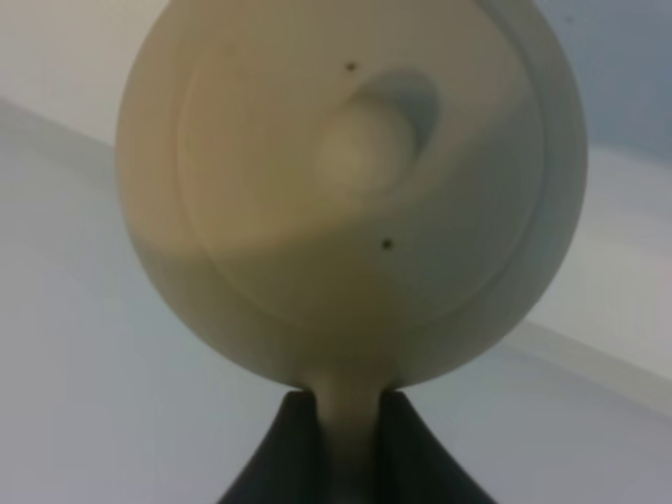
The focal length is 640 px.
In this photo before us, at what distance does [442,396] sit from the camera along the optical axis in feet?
1.293

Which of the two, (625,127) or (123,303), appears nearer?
(625,127)

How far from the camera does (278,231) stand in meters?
0.112

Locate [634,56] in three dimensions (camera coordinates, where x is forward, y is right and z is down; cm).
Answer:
(19.3, 8.9, -5.8)

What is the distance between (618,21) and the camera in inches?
7.31

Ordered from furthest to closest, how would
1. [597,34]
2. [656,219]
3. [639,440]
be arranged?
[639,440], [656,219], [597,34]

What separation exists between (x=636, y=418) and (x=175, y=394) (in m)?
0.279

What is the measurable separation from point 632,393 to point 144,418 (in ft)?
0.959

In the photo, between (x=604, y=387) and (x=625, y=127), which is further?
(x=604, y=387)

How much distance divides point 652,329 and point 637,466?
0.091m

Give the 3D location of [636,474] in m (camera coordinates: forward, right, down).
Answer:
(0.360, 0.168, 0.125)

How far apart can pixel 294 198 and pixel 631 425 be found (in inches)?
12.81

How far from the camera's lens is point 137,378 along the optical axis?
0.416 meters

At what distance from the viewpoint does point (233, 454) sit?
41.2 centimetres

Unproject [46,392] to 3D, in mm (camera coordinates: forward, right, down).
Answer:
(405, -182, 89)

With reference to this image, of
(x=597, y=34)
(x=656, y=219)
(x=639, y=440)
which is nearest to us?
(x=597, y=34)

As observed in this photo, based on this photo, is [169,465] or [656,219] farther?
[169,465]

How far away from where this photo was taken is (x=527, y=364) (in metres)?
0.381

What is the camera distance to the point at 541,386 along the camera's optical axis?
0.378 m

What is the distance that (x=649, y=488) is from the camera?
35.8cm

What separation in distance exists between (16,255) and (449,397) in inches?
11.58

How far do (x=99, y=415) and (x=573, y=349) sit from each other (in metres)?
0.291

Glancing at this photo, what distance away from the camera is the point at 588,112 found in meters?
0.224
